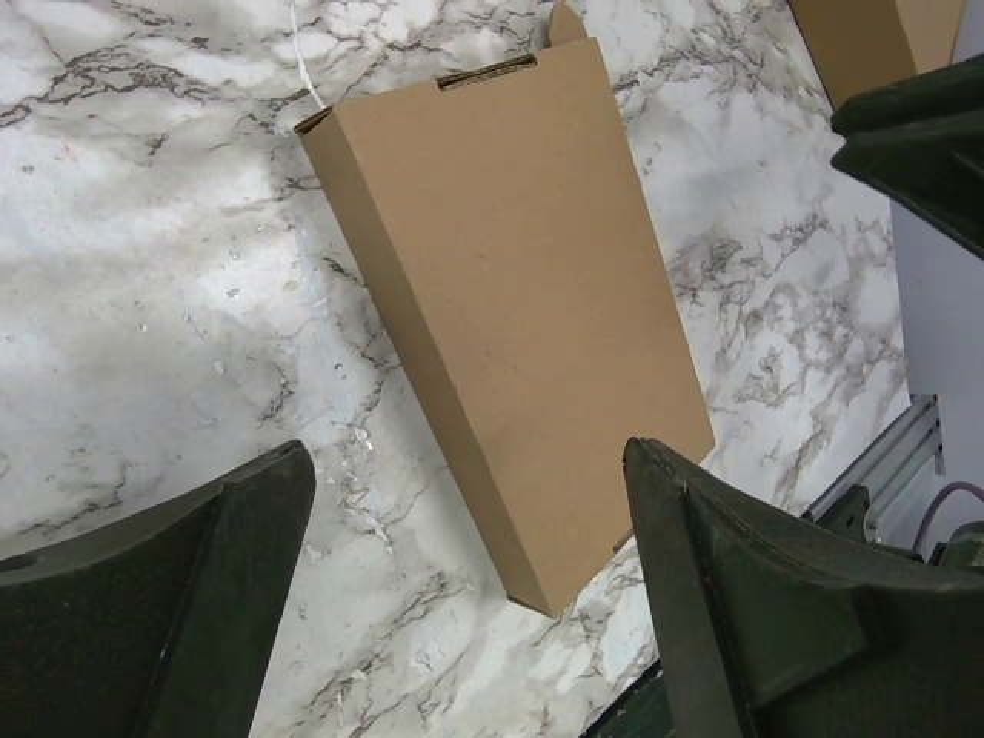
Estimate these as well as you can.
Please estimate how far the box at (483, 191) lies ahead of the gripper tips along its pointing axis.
Around 104 mm forward.
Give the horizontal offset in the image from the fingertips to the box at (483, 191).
Should be 3 mm right.
